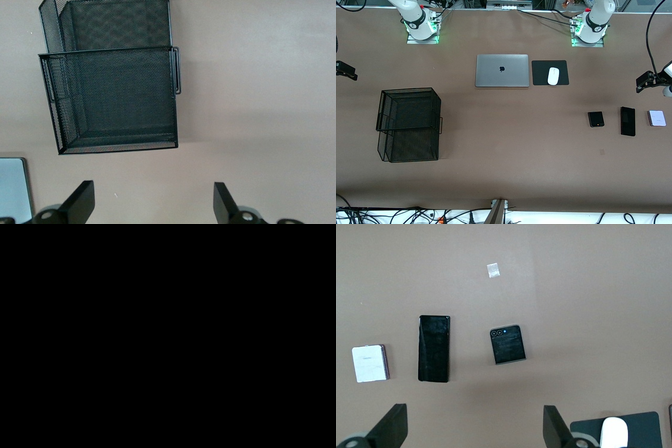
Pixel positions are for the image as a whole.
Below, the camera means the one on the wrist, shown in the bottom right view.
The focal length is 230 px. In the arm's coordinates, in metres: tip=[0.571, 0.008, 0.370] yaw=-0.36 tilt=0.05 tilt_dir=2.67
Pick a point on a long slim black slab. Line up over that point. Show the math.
Long slim black slab: pixel (434, 349)
Going straight down, the gripper lands at: (494, 336)
Error right in the image ≈ -0.141 m
Error up in the image ≈ -0.028 m
Image right, in the arm's axes = (cos(yaw), sin(yaw)) = (cos(-0.36), sin(-0.36)) = (0.936, -0.352)
Image up, in the arm's axes = (-sin(yaw), cos(yaw)) = (0.352, 0.936)
Move = error right · image right + error up · image up = -0.141 · (0.936, -0.352) + (-0.028) · (0.352, 0.936) = (-0.142, 0.023) m
Goal = tip + move = (0.571, 0.008) + (-0.142, 0.023) = (0.429, 0.031) m
Length of the move = √((-0.142)² + 0.023²) = 0.144 m
Lined up before the move (within 0.02 m)? 0.144 ≥ 0.02, so no
